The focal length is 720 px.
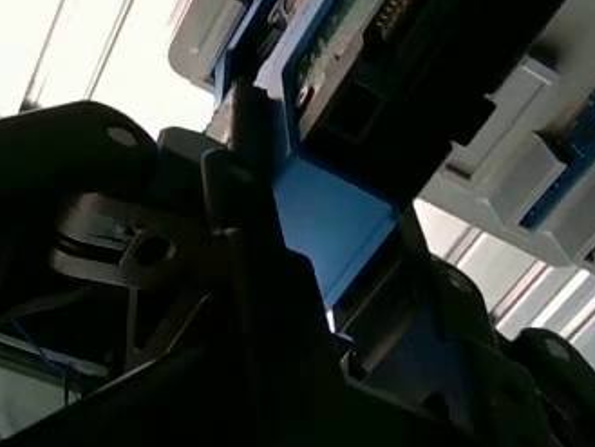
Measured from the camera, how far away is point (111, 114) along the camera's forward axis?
11.0 centimetres

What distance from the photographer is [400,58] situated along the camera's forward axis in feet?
0.386

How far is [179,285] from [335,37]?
6.0 centimetres

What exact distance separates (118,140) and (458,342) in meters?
0.057

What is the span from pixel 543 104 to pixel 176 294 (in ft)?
0.716

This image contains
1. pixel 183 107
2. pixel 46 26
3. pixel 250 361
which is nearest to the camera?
pixel 250 361

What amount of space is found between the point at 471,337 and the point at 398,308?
1.7 centimetres

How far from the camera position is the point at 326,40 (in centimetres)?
14.3

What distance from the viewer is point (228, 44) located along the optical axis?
0.260m

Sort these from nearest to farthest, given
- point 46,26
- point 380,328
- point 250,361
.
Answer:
point 250,361 < point 380,328 < point 46,26

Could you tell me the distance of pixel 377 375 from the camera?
119mm

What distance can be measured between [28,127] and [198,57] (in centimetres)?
18.0

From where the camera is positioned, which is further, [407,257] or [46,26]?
[46,26]

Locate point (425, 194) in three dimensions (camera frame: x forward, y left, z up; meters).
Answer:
(0.310, -0.054, 0.012)

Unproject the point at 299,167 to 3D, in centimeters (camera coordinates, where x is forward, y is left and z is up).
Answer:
(12.5, 0.0, 1.0)

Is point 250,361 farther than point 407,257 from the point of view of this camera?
No

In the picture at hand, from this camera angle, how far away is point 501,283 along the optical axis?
0.349 m

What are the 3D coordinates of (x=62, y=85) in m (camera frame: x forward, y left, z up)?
(0.286, 0.096, 0.056)

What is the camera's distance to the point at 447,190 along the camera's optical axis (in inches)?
12.10

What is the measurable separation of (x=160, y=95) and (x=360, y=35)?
7.17 inches

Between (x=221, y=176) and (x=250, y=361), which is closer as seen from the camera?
(x=250, y=361)

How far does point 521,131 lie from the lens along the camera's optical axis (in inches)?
11.46

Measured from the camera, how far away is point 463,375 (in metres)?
0.095
